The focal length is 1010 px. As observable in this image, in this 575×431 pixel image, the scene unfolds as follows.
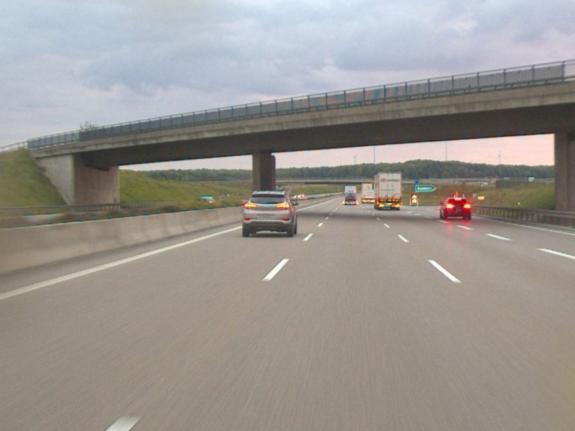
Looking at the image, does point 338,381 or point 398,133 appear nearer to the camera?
point 338,381

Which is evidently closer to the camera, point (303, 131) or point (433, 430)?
point (433, 430)

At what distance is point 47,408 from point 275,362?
247cm

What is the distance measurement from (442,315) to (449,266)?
8550 mm

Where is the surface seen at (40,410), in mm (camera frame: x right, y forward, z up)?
(-1689, 7180, -1279)

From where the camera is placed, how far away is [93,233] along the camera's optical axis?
26014mm

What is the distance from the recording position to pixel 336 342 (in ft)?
33.9

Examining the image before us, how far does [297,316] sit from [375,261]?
1062 cm

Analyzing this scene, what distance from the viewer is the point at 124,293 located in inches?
611

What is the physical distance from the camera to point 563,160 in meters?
67.4

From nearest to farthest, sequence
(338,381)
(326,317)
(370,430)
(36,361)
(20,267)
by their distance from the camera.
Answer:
1. (370,430)
2. (338,381)
3. (36,361)
4. (326,317)
5. (20,267)

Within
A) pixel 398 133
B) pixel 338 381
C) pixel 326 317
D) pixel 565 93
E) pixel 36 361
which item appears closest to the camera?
pixel 338 381

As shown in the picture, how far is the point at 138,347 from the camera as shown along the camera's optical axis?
10.00 m

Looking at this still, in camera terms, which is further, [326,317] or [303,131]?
[303,131]

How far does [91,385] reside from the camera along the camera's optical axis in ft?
26.6

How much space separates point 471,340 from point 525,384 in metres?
2.46

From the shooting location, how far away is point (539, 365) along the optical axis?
888 centimetres

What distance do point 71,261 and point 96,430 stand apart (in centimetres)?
1619

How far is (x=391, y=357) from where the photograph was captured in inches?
368

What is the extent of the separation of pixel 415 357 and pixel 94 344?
322 centimetres

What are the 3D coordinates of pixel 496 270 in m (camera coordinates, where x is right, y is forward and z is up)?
(4.26, 20.43, -1.07)

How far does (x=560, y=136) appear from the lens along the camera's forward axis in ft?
224

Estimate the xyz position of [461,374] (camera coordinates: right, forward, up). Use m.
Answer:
(1.47, 8.49, -1.28)
